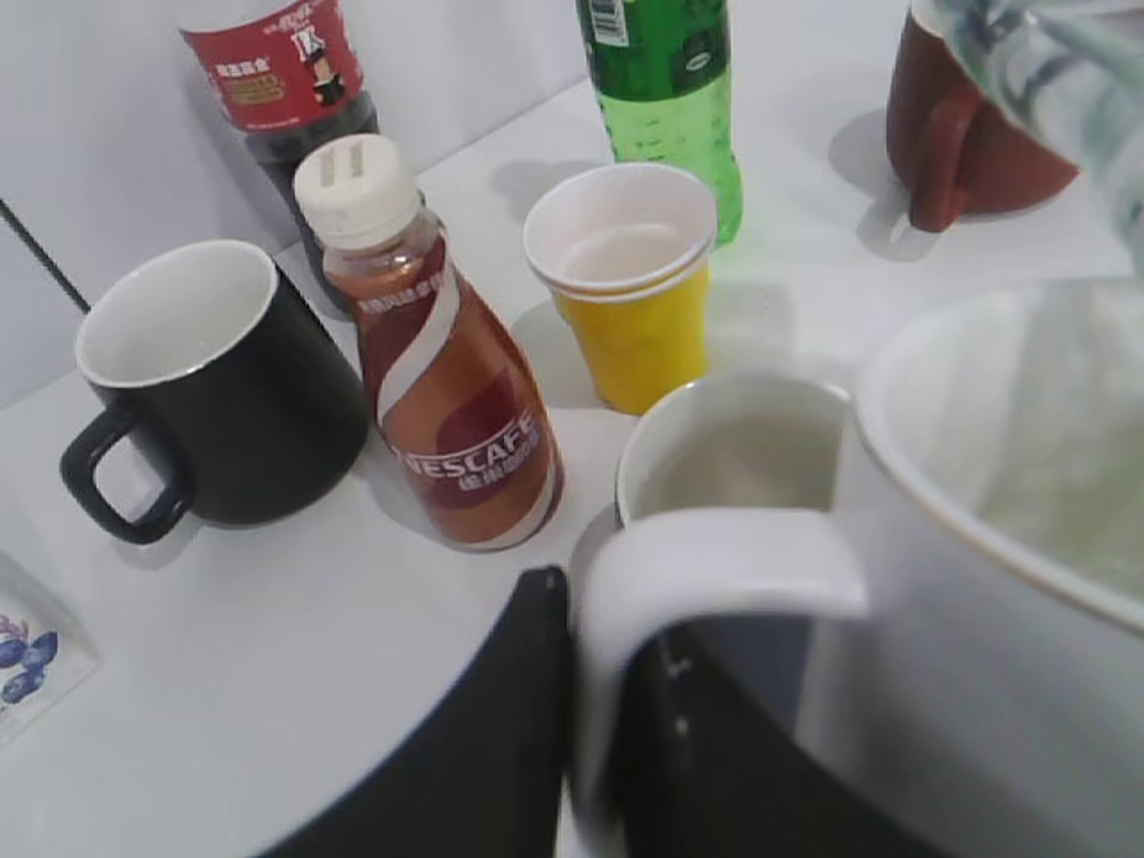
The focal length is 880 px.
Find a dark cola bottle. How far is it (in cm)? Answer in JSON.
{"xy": [277, 74], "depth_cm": 34.3}
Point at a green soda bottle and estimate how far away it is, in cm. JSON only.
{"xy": [662, 81], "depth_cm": 35.0}
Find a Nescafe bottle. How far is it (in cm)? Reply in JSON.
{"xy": [438, 358], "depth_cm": 27.2}
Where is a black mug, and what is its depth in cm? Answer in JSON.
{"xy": [199, 383], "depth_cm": 31.6}
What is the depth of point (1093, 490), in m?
0.121
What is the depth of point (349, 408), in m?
0.375
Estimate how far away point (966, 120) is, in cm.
35.5
